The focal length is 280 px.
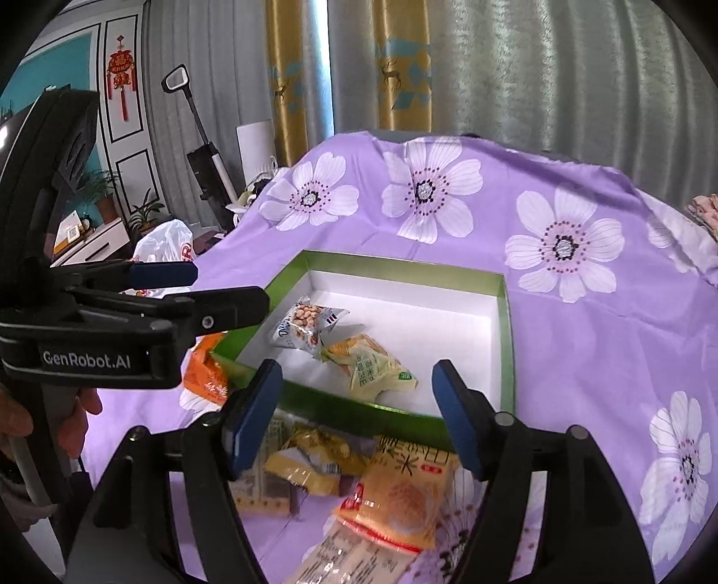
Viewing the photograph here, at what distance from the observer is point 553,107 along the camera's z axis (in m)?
0.56

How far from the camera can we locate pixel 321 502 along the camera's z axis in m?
0.18

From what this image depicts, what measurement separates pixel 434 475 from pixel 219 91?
1.78m

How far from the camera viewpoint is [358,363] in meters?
0.26

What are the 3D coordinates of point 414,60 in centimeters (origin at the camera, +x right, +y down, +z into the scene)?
(19.2, -82.1, 70.0)

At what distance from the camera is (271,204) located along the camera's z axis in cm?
62.0

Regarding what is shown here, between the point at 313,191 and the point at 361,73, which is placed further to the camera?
the point at 361,73

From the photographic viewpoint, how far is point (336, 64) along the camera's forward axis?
0.78 metres

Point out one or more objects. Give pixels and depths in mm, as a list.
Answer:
- orange packet (207, 375): 258 mm
- yellow packet (373, 363): 264 mm
- yellow-orange cake packet (402, 494): 163 mm
- white peanut packet (308, 327): 295 mm

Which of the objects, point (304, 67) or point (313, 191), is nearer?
point (313, 191)

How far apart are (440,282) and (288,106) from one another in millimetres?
1143

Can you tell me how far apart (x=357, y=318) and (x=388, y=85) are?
859 millimetres

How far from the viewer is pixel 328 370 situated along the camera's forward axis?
0.30 meters

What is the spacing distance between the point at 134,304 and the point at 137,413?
29.7cm

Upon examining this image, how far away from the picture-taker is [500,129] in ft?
2.39

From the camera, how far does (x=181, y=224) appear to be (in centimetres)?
71.9

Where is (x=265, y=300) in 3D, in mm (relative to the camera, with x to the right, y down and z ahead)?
(-46, 3, 129)

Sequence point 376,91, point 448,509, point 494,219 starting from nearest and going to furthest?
point 448,509, point 494,219, point 376,91
